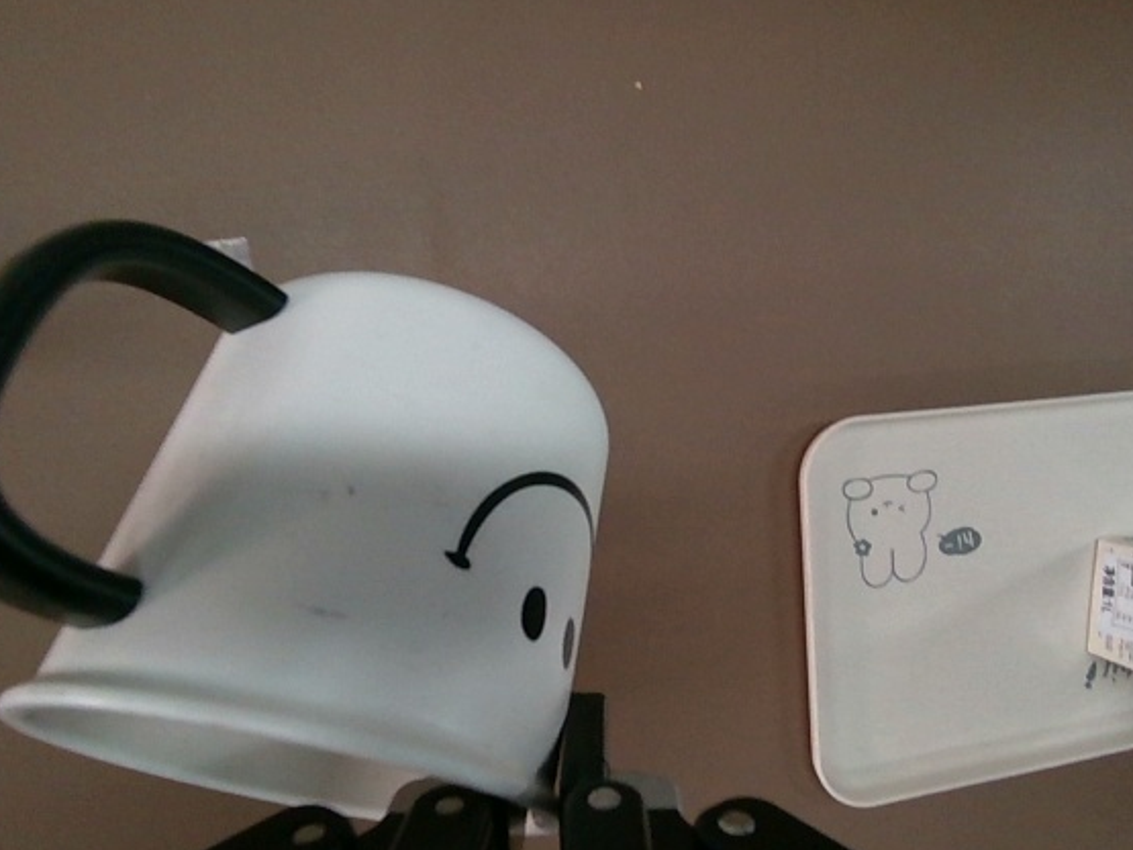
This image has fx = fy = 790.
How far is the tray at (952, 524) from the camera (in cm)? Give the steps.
Physical size ≈ 21.9 cm
Edge pixels: (1012, 404), (1046, 767)
Apparent size = sqrt((1046 - 1012)^2 + (767 - 404)^2) = 365 px
Depth = focal length * physical size / apparent size = 790 * 21.9 / 365 = 47.4 cm
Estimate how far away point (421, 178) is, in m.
0.371
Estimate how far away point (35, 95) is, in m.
0.332
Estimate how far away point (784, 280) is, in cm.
41.8
